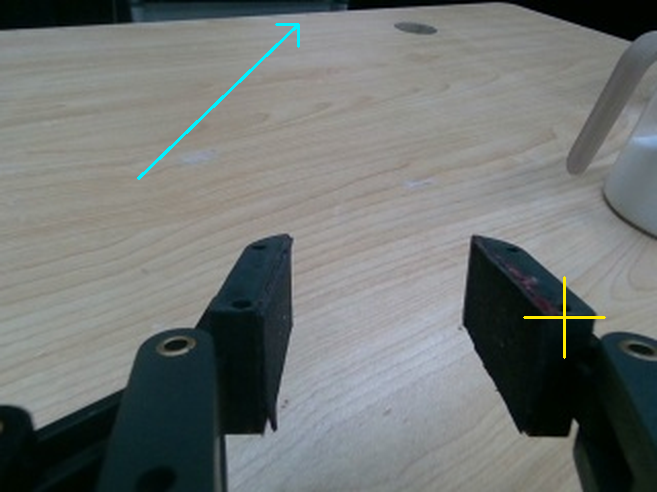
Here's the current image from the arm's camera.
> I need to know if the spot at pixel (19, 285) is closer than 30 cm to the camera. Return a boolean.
True
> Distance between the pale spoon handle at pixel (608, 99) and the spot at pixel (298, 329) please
17.8 cm
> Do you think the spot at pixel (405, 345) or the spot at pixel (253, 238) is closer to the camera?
The spot at pixel (405, 345)
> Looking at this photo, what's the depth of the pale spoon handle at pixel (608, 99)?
20.5 cm
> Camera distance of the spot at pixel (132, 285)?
17.7 cm
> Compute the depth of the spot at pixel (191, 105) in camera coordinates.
30.5 cm
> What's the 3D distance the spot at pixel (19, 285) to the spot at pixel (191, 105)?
17.5 cm
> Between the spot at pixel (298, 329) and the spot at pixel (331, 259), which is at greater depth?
The spot at pixel (331, 259)
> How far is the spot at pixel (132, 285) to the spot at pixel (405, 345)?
10.9 cm
